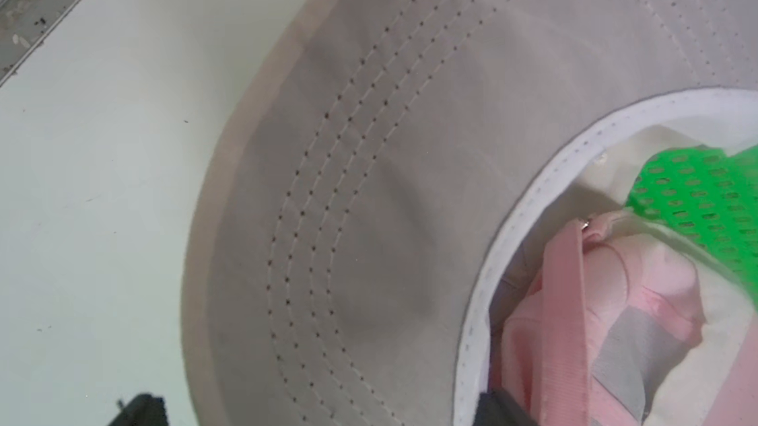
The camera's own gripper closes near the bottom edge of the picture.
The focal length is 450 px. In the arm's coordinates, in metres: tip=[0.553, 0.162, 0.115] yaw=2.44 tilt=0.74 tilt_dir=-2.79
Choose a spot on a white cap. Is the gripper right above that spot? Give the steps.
White cap: pixel (351, 178)
Going straight down, the gripper lands at: (324, 411)
Error right in the image ~ 0.004 m
Error up in the image ~ 0.047 m
Image right, in the arm's axes = (cos(yaw), sin(yaw)) = (cos(2.44), sin(2.44)) = (-0.764, 0.645)
Image up, in the arm's axes = (-sin(yaw), cos(yaw)) = (-0.645, -0.764)
Move = error right * image right + error up * image up = 0.004 * (-0.764, 0.645) + 0.047 * (-0.645, -0.764) = (-0.033, -0.033) m
New position = tip + move = (0.553, 0.162) + (-0.033, -0.033) = (0.520, 0.129) m
Length of the move = sqrt((-0.033)**2 + (-0.033)**2) = 0.047 m
Lined up (within 0.02 m)? 0.047 >= 0.02, so no
